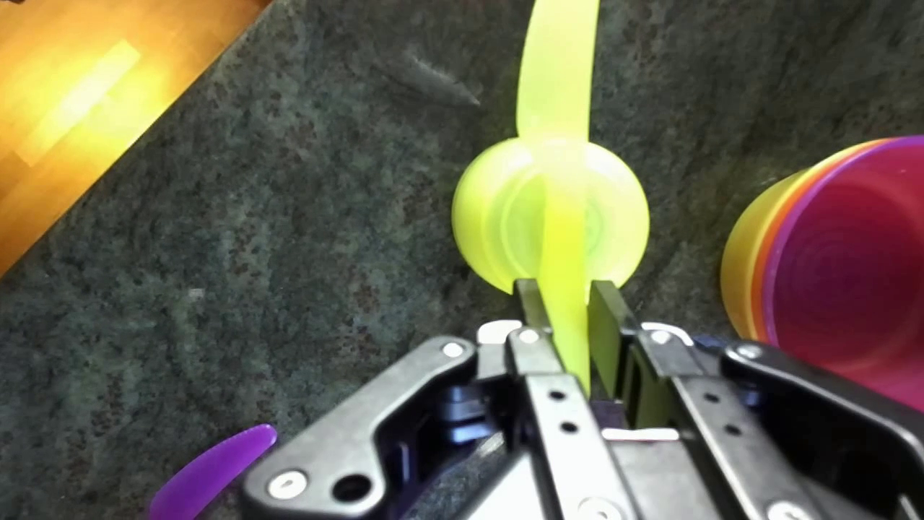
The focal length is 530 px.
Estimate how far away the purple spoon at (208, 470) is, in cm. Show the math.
Actual size ≈ 2.1 cm
Edges: (196, 457), (225, 488)
Size in pixels = √((225 - 196)² + (488 - 457)²) = 42 px
Depth = focal length × actual size / size in pixels = 530 × 2.1 / 42 = 26.5 cm
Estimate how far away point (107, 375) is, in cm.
26.0
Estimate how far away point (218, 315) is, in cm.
25.8
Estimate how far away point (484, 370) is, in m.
0.123
